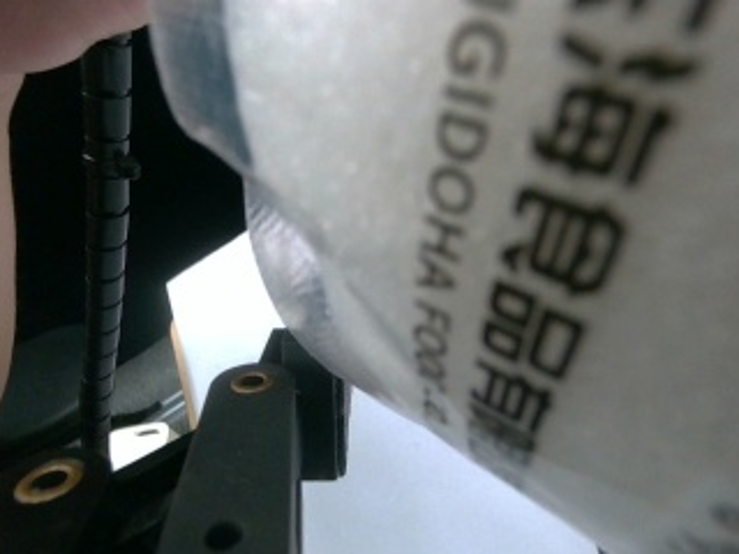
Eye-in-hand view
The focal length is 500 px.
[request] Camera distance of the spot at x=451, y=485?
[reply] About 0.212 metres.
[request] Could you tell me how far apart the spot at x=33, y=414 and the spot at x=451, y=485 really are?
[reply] Just about 0.221 metres.
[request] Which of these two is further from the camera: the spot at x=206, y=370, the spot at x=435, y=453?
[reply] The spot at x=206, y=370 is more distant.
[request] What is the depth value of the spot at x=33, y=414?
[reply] The spot at x=33, y=414 sits about 0.267 metres away.
